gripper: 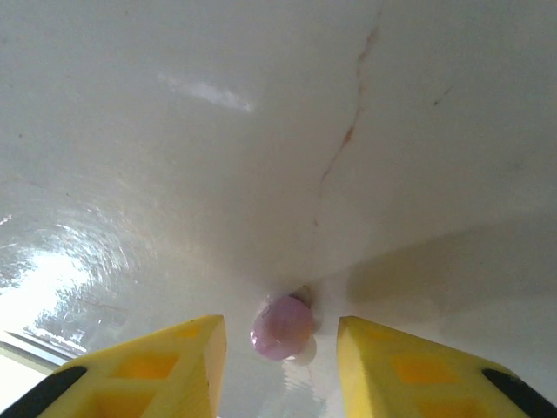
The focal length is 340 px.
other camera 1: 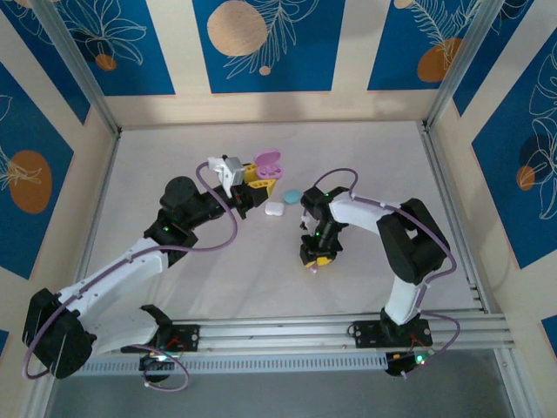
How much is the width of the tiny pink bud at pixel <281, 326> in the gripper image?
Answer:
0.6 inches
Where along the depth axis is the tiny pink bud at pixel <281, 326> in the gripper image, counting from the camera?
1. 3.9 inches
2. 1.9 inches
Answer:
1
